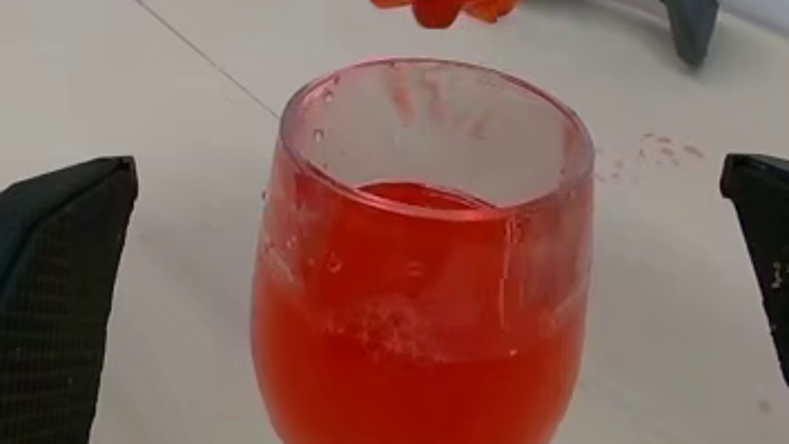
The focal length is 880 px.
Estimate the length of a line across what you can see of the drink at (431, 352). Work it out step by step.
Physical span ≈ 6.6 cm
Edges: (252, 337), (578, 365)
Apparent span = √((578 - 252)² + (365 - 337)²) = 327 px
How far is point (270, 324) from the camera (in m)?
0.172
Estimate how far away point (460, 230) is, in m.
0.146
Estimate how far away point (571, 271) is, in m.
0.167
